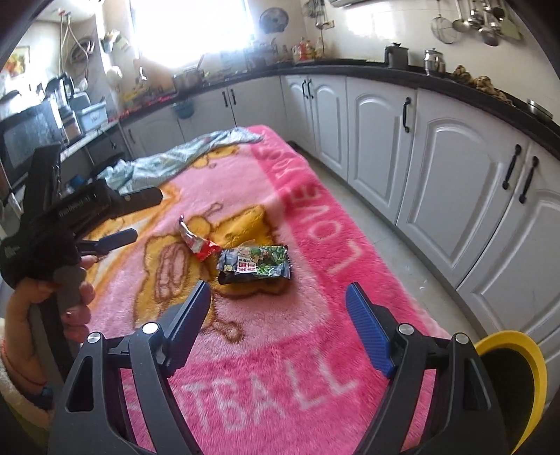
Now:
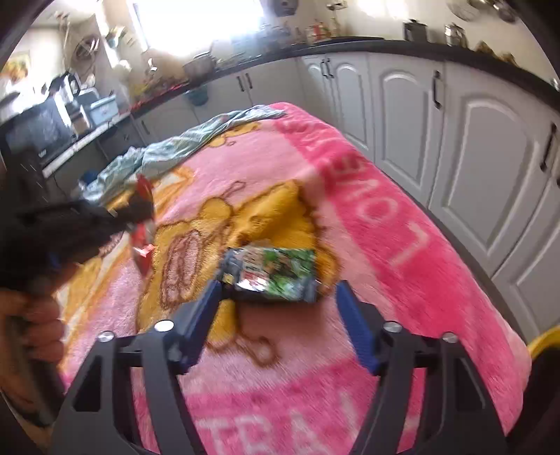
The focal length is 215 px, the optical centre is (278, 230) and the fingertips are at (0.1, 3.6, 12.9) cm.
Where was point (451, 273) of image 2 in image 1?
[376, 280]
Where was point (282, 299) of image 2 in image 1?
[250, 291]
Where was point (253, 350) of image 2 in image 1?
[225, 331]
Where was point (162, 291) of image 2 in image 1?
[155, 289]
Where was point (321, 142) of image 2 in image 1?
[286, 172]
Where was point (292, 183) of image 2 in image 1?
[259, 208]
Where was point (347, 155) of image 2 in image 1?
[306, 184]
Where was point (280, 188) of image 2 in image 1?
[250, 212]
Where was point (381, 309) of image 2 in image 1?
[318, 304]
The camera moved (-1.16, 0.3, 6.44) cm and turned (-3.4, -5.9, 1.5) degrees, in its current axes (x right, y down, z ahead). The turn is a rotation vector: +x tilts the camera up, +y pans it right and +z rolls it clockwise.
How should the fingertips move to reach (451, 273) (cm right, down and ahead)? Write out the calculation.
Match in image 1: (376, 280)
Lens distortion: too large to triangulate
Depth ≈ 12.1 cm
Right of the camera ≈ 13.1 cm
Down from the camera ≈ 3.3 cm
From the fingertips = (right, down, depth) − fingertips = (13.1, 3.3, 12.1) − (0.1, 3.6, 12.9) = (13.0, -0.3, -0.8) cm
Between the fingers? no
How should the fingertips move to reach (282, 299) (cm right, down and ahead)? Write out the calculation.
Match in image 1: (250, 291)
Lens distortion: too large to triangulate
Depth ≈ 13.1 cm
Right of the camera = (x − centre x) × depth ÷ focal length = (282 − 278) × 13.1 ÷ 215 = 0.2 cm
Down from the camera = (y − centre y) × depth ÷ focal length = (299 − 230) × 13.1 ÷ 215 = 4.2 cm
From the fingertips = (right, down, depth) − fingertips = (0.2, 4.2, 13.1) − (0.1, 3.6, 12.9) = (0.1, 0.6, 0.2) cm
Between the fingers? yes
